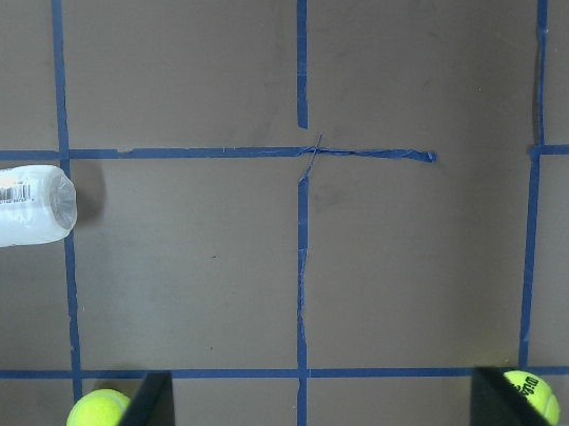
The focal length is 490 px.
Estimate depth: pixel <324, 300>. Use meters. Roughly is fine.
From the viewpoint of this photo, pixel <324, 300> is 0.53 metres away.

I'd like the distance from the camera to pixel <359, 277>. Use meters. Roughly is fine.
In this image, the depth of pixel <359, 277> is roughly 0.52 metres.

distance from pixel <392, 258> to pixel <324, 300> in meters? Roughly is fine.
A string stretched from pixel <392, 258> to pixel <324, 300> would measure 0.09 metres.

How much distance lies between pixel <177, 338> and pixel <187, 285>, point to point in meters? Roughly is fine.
The vector from pixel <177, 338> to pixel <187, 285> has a length of 0.06 metres.

